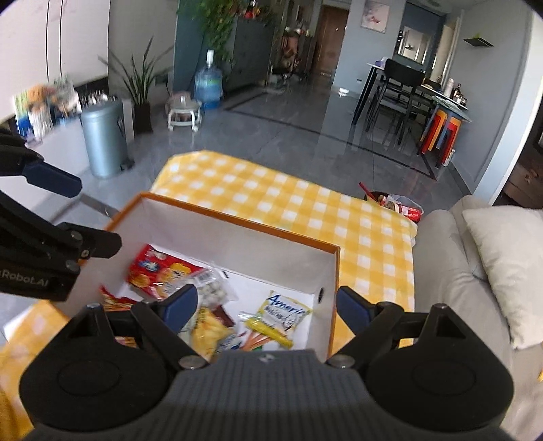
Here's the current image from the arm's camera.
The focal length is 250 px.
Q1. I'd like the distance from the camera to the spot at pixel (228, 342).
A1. Close to 0.268 metres.

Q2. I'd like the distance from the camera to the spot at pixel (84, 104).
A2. Close to 1.143 metres.

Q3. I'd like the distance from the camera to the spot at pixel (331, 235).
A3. Close to 0.513 metres.

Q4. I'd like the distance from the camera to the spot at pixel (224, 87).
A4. Close to 2.352 metres.

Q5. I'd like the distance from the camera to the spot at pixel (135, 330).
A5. Close to 0.077 metres.

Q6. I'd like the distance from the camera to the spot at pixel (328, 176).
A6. Close to 1.576 metres.

